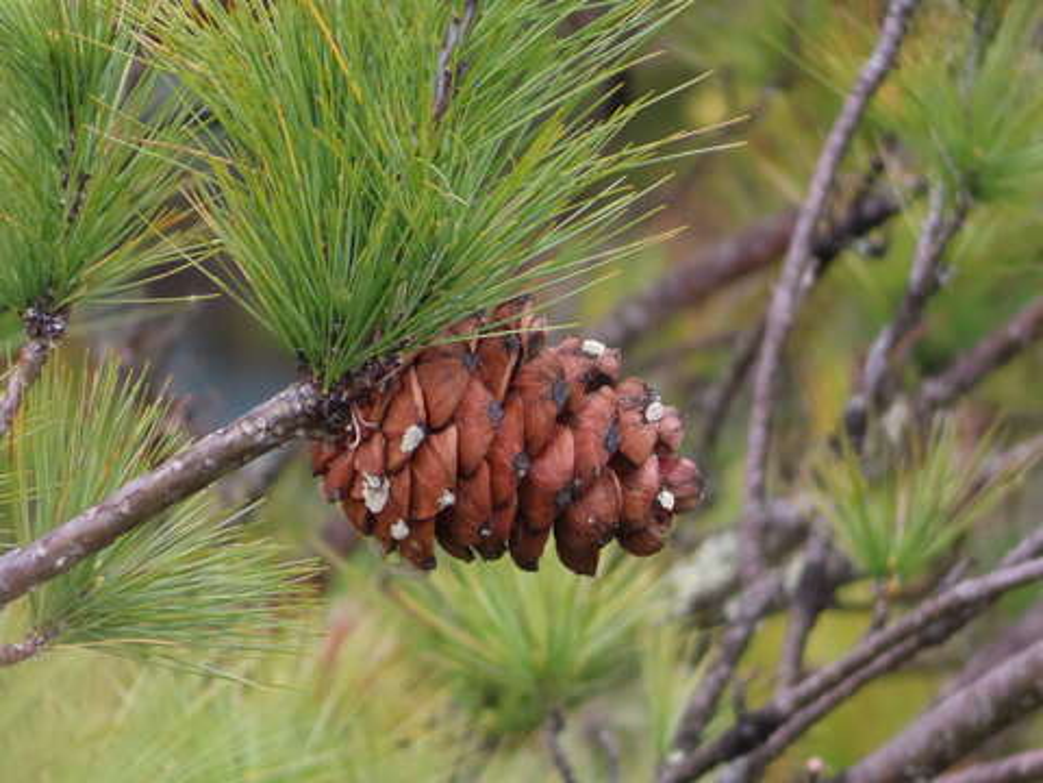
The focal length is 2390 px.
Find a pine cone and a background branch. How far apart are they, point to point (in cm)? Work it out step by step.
Pine cone: at (509, 453), depth ~ 63.2 cm
Background branch: at (909, 305), depth ~ 88.4 cm
Difference in the image plane ~ 15.4 cm
Depth difference = 88.4 - 63.2 = 25.2 cm
Total distance = sqrt(difference in the image plane**2 + depth difference**2) = sqrt(15.4**2 + 25.2**2) = 29.5 cm
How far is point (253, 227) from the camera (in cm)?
61.1
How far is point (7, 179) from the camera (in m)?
0.648
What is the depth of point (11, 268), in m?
0.653
